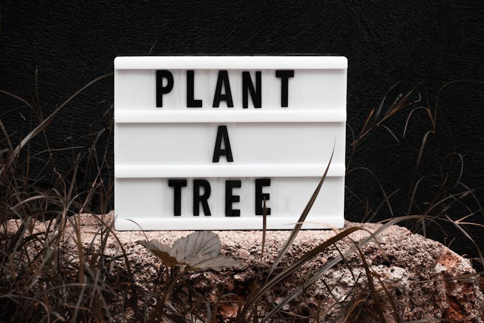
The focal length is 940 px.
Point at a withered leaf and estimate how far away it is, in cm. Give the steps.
Pixel: (193, 252)
Edge pixels: (138, 241), (240, 265)
Apparent size = √((240 - 138)² + (265 - 241)²) = 105 px
Actual size ≈ 12.0 cm
Depth = focal length · actual size / apparent size = 940 · 12.0 / 105 = 107.4 cm
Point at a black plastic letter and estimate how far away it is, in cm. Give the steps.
Pixel: (219, 145)
Edge pixels: (217, 162), (222, 125)
Apparent size = √((222 - 217)² + (162 - 125)²) = 37 px
Actual size ≈ 4.9 cm
Depth = focal length · actual size / apparent size = 940 · 4.9 / 37 = 124.5 cm
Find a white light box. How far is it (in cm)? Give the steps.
Pixel: (228, 141)
Edge pixels: (114, 147), (344, 134)
Apparent size = √((344 - 114)² + (147 - 134)²) = 230 px
Actual size ≈ 30.2 cm
Depth = focal length · actual size / apparent size = 940 · 30.2 / 230 = 123.4 cm
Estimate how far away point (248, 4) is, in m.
1.58
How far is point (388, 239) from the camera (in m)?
1.22
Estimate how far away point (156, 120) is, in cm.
122.8
